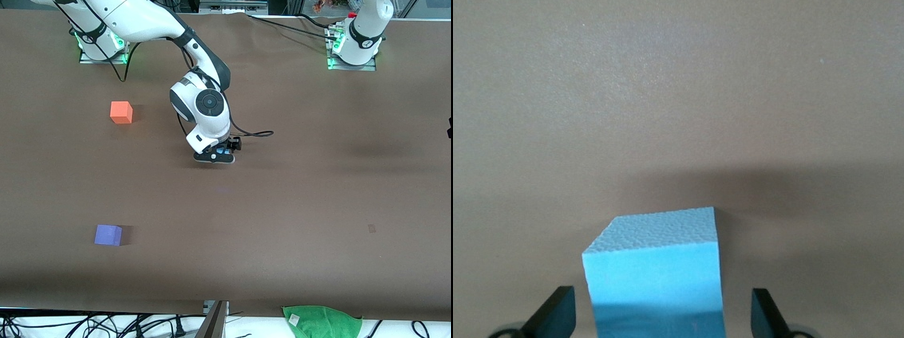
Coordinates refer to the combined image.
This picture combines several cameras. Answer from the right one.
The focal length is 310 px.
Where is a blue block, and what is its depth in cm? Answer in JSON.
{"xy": [657, 310], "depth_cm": 12.7}
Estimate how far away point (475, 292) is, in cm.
20.1
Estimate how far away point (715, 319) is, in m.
0.127
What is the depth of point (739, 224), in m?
0.186
